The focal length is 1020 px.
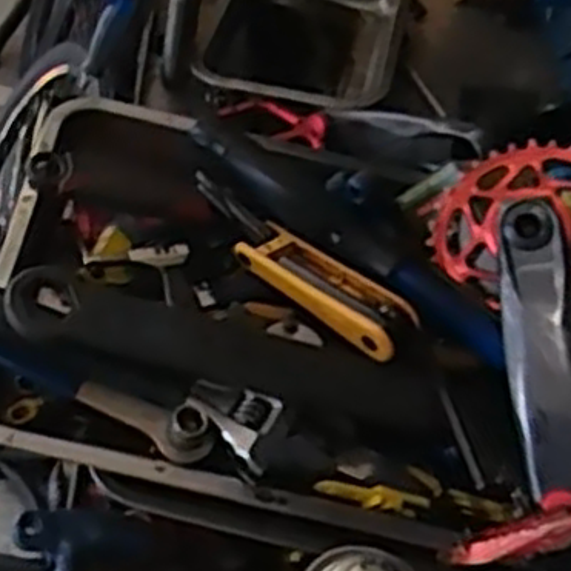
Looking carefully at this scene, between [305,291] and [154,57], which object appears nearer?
[305,291]

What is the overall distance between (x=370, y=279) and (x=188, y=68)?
0.38 metres

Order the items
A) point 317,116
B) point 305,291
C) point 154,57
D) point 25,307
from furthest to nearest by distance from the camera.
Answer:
point 154,57, point 317,116, point 305,291, point 25,307

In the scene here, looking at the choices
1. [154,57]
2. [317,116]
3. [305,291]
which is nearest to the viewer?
[305,291]

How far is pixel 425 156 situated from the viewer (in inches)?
31.12

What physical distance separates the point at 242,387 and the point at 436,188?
0.662 feet

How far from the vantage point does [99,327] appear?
583 millimetres

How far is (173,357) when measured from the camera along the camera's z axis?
0.59 metres

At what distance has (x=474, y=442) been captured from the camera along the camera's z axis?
0.65 m

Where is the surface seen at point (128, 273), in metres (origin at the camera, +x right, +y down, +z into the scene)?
(-0.103, -0.008, 0.666)

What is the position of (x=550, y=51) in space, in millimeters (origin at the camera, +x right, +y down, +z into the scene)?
(279, -249, 1096)

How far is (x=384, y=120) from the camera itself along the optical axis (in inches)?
33.12

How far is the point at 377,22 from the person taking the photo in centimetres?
105.3

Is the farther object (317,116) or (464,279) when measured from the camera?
(317,116)

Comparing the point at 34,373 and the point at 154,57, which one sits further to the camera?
the point at 154,57

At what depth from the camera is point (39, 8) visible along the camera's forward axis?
2207 millimetres

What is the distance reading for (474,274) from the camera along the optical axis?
0.69 m

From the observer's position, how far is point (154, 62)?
99.1cm

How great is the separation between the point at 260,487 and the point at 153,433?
0.07 metres

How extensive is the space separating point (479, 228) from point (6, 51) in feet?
5.85

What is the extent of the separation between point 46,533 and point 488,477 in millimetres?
262

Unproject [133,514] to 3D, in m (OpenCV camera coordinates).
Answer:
(-0.092, 0.136, 0.625)

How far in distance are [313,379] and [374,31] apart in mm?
537
